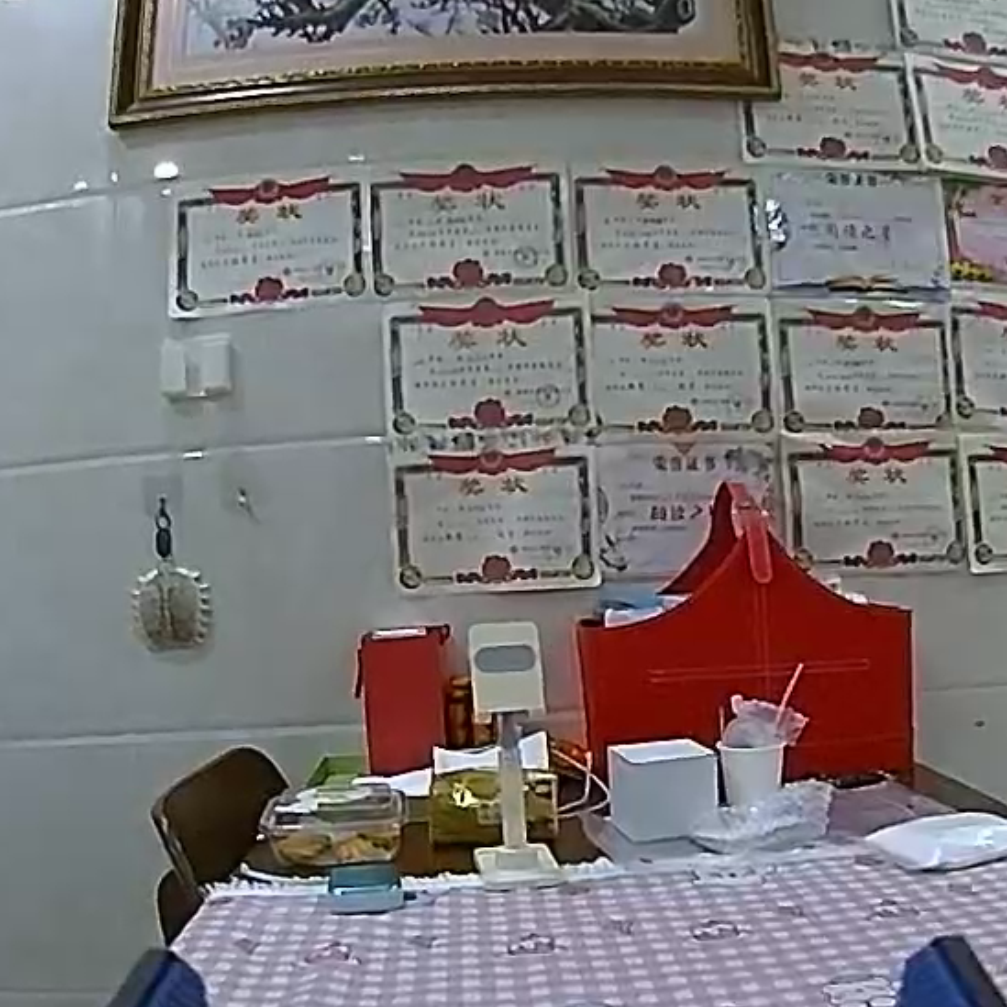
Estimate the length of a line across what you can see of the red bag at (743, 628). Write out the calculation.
Physical size ~ 41.3 cm
Opposite edges: (582, 623), (912, 635)
Apparent size = sqrt((912 - 582)**2 + (635 - 623)**2) = 330 px
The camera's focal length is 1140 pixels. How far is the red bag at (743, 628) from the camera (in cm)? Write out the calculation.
Distance from the camera = focal length * physical size / apparent size = 1140 * 41.3 / 330 = 142.7 cm
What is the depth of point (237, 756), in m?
1.333
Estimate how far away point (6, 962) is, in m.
1.542
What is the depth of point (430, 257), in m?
1.486
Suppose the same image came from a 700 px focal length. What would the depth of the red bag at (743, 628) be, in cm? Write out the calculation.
Distance from the camera = focal length * physical size / apparent size = 700 * 41.3 / 330 = 87.6 cm
